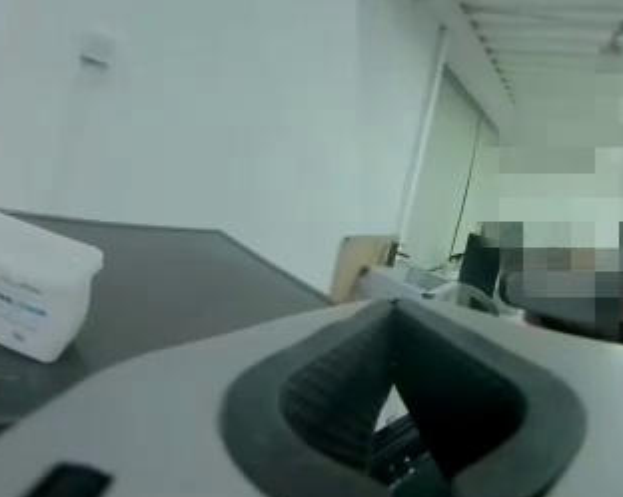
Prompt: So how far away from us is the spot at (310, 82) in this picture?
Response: about 120.6 cm

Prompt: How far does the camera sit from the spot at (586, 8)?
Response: about 101.1 cm

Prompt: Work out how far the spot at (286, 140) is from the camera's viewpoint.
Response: about 125.5 cm

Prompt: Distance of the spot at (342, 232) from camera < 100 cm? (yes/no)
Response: no

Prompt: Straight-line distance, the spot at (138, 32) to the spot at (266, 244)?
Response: about 95.7 cm

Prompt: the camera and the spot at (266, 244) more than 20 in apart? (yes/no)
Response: yes

